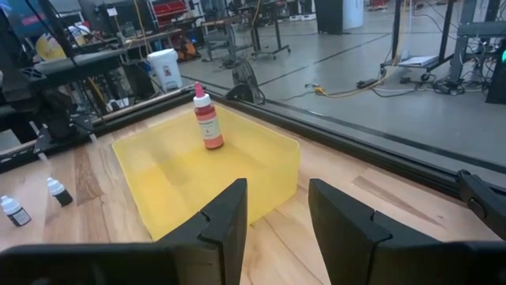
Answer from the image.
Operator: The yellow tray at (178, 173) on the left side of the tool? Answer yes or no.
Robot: Yes
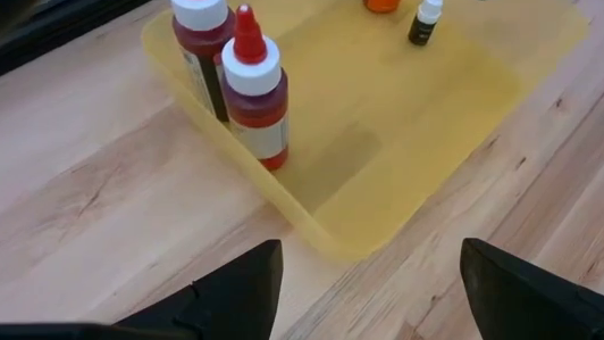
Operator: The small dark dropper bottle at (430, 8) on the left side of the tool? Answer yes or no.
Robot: No
